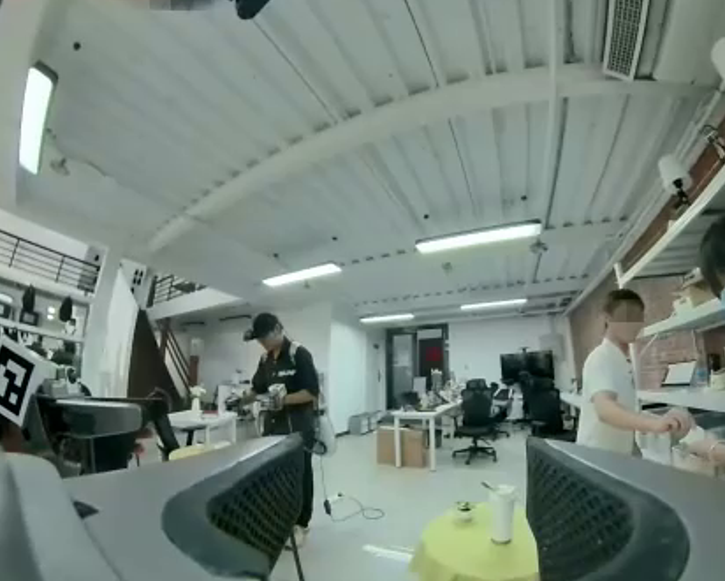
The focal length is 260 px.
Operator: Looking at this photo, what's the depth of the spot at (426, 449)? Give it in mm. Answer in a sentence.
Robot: The camera is separated from the spot at (426, 449) by 3240 mm.
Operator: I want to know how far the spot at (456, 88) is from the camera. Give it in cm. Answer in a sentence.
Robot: The distance between the lens and the spot at (456, 88) is 130.7 cm.
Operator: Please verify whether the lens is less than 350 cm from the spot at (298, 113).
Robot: yes
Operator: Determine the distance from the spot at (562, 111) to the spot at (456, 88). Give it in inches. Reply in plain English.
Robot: Straight-line distance, the spot at (562, 111) to the spot at (456, 88): 31.7 in.
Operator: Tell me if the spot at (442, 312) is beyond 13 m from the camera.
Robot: no
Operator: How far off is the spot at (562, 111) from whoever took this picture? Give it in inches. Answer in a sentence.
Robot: Seen from the camera, the spot at (562, 111) lies at a depth of 52.2 in.
